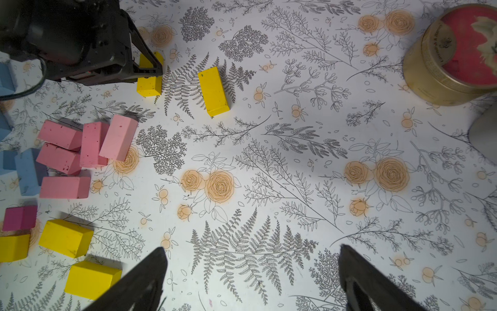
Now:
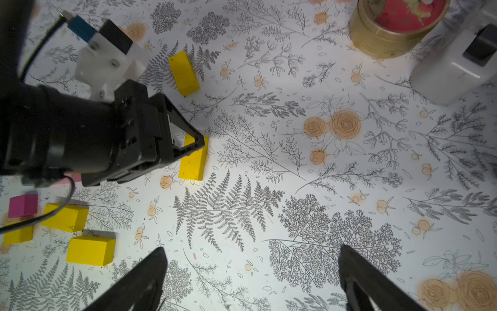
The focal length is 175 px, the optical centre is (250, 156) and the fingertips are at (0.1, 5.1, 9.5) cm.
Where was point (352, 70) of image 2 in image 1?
[403, 114]
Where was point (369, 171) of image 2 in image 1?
[416, 232]
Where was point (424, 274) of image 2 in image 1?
out of view
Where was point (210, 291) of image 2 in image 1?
out of view
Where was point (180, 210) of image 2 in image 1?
[198, 246]
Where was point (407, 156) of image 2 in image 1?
[459, 220]
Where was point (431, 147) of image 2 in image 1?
[488, 214]
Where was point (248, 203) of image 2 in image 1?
[276, 250]
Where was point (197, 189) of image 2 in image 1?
[219, 225]
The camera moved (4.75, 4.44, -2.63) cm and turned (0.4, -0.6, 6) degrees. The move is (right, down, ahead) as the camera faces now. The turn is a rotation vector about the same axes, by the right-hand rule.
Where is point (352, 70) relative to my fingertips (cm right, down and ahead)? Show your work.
Same point in image 1: (403, 114)
Lens distortion: small
Corrected for the turn = (403, 114) rotated by (-0.4, 0.6, -6) degrees = (401, 99)
Parallax in x = 401 - 352 = 49 px
Pixels from centre = 401 - 250 = 151 px
Depth = (focal length * move right - pixels from centre * move ahead) / parallax = (175 * 4.75 - 151 * (-2.63)) / 49 = (831.25 - (-397.13)) / 49 = 1228.38 / 49 = 25.1 cm
Right of the camera ~ 14.6 cm
Down from the camera ~ -11.5 cm
Offset = (right, down, depth) - fingertips = (14.6, -11.5, 25.1) - (0.1, 5.1, 9.5) = (14.5, -16.6, 15.6) cm
Between the fingers? no
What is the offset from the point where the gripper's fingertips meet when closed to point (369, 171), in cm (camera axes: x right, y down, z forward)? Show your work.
Same point in image 1: (416, 232)
Lens distortion: small
Corrected for the turn = (416, 232) rotated by (-0.4, 0.6, -6) degrees = (427, 216)
Parallax in x = 427 - 369 = 58 px
Pixels from centre = 427 - 250 = 177 px
Depth = (focal length * move right - pixels from centre * move ahead) / parallax = (175 * 4.75 - 177 * (-2.63)) / 58 = (831.25 - (-465.51)) / 58 = 1296.76 / 58 = 22.4 cm
Right of the camera = (x - centre x) * depth / focal length = (369 - 250) * 22.4 / 175 = 15.2 cm
Down from the camera = (y - centre y) * depth / focal length = (171 - 156) * 22.4 / 175 = 1.9 cm
Offset = (right, down, depth) - fingertips = (15.2, 1.9, 22.4) - (0.1, 5.1, 9.5) = (15.1, -3.2, 12.9) cm
Between the fingers? no
